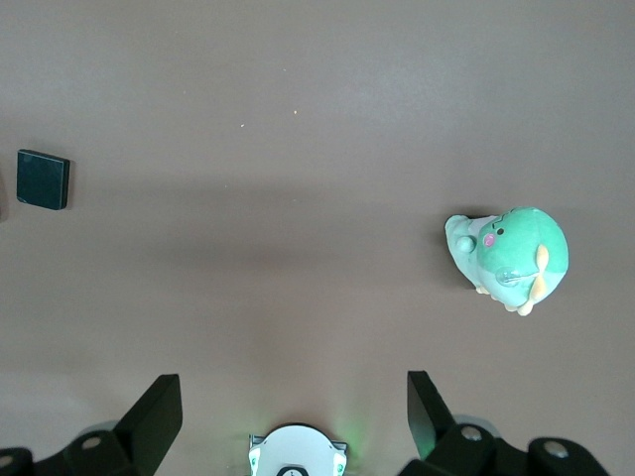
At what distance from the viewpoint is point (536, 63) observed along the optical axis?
1.777ft

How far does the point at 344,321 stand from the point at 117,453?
580 mm

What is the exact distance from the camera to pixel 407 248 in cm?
62.3

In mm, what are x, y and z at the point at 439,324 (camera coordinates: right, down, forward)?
(205, 147, 659)

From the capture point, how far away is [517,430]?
28.03 inches

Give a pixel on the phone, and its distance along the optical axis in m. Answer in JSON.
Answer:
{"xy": [43, 179], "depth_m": 0.601}

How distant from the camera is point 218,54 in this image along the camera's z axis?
556mm

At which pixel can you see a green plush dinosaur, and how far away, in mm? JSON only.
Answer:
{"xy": [511, 256], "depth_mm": 445}

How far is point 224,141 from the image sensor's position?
589 millimetres

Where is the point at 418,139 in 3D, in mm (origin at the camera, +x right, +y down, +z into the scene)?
(148, -151, 576)

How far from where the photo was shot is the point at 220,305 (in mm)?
666

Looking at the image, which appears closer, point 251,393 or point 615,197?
point 615,197

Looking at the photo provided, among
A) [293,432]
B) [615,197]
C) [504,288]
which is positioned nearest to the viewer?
[504,288]

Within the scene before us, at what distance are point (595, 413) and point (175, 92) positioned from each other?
2.980 ft

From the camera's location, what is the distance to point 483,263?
47.6cm

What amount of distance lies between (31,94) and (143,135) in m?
0.178

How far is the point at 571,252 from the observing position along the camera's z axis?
0.615 meters

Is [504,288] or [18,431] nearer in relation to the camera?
[504,288]

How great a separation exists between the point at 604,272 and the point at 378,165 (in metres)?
0.413
